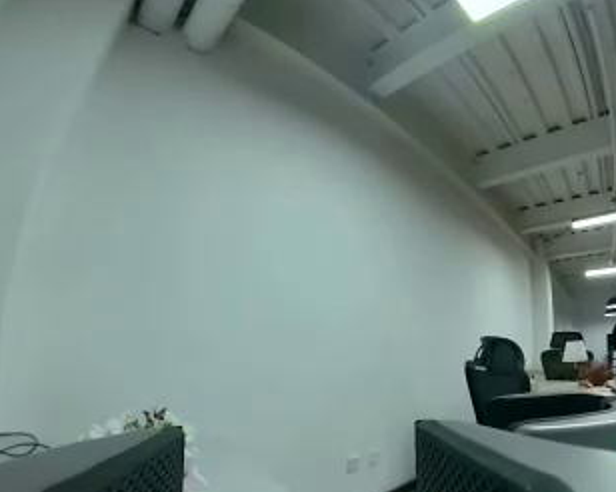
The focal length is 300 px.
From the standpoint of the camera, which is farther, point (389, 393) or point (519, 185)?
point (519, 185)

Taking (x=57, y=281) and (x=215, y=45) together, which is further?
(x=215, y=45)

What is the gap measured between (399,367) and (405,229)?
854 mm

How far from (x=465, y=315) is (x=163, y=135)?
94.61 inches

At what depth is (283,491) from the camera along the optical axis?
53.4cm

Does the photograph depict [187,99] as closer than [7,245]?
No

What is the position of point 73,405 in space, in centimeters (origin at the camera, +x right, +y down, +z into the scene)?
(-71.6, 48.1, 69.5)

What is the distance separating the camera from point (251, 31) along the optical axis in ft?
4.271

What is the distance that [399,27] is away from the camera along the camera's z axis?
155.6 centimetres

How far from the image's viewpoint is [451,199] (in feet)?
7.808

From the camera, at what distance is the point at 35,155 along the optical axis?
0.621m

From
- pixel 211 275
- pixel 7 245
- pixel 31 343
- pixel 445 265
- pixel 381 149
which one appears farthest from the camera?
pixel 445 265

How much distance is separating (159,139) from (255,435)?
1221mm

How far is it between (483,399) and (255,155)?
1.595m

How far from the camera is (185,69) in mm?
1146

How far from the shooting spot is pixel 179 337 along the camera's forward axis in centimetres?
96.2

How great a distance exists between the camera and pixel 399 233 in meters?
1.845

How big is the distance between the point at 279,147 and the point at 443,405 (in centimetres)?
204.0

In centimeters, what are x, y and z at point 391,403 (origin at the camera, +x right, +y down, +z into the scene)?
(49.1, 90.2, 159.1)

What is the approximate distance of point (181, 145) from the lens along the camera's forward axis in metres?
1.085

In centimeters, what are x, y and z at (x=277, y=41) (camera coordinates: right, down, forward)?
(-14.2, -103.0, 135.8)

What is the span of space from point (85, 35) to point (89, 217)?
2.014 ft

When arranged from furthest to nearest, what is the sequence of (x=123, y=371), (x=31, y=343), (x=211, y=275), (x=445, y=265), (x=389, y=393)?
1. (x=445, y=265)
2. (x=389, y=393)
3. (x=211, y=275)
4. (x=123, y=371)
5. (x=31, y=343)
